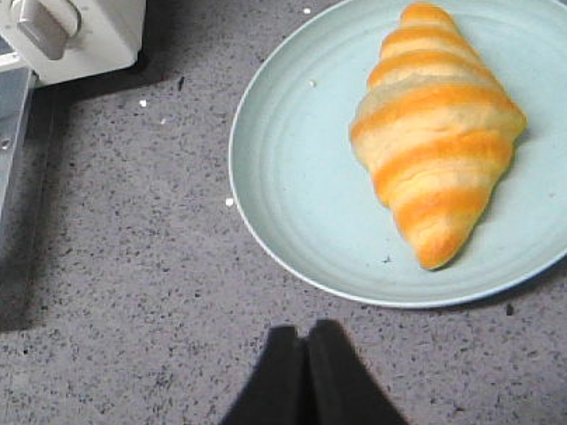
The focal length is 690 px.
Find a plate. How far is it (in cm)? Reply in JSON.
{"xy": [303, 195], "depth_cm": 37.1}
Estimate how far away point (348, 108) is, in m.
0.395
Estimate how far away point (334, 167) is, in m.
0.377
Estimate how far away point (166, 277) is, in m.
0.372
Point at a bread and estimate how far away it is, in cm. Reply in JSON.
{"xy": [435, 126], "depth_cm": 31.9}
